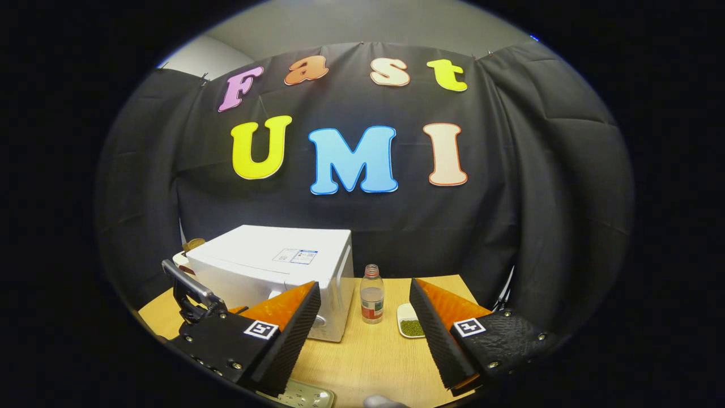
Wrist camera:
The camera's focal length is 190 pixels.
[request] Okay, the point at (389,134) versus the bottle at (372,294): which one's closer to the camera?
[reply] the bottle at (372,294)
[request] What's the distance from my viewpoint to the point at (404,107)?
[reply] 624 mm
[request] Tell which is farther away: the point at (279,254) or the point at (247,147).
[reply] the point at (247,147)
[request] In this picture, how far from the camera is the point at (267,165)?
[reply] 677 mm
